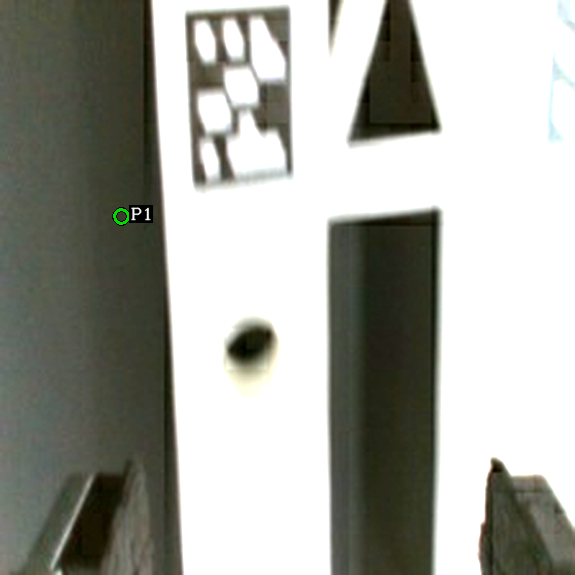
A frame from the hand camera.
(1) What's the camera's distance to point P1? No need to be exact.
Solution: The depth is 0.12 m.
